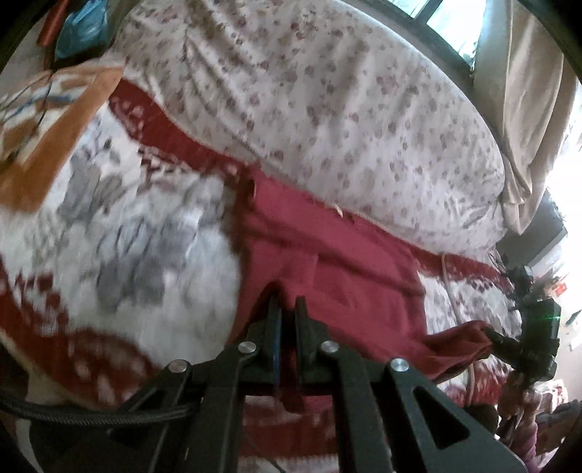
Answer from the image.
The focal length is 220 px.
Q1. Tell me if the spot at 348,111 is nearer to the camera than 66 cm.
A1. Yes.

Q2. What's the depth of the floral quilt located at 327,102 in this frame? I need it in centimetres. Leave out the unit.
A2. 44.9

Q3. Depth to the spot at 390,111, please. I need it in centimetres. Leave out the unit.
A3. 46.6

